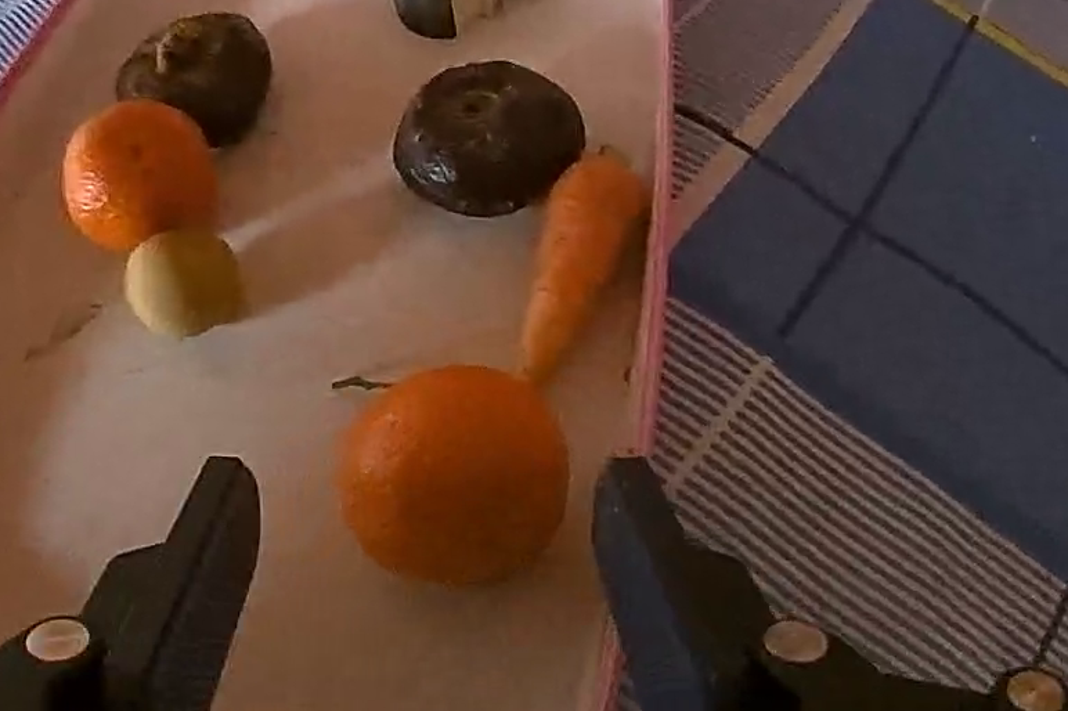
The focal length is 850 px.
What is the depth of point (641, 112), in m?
0.220
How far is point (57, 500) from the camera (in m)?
0.176
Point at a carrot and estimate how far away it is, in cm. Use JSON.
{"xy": [592, 210], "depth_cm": 18.1}
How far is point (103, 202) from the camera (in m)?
0.190
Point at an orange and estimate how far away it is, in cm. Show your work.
Location: (454, 472)
Edge pixels: (338, 475), (569, 475)
Size in the image = 569 - 338 = 231 px
Physical size ≈ 3.9 cm
Distance = focal length × physical size / size in the image = 850 × 3.9 / 231 = 14.4 cm
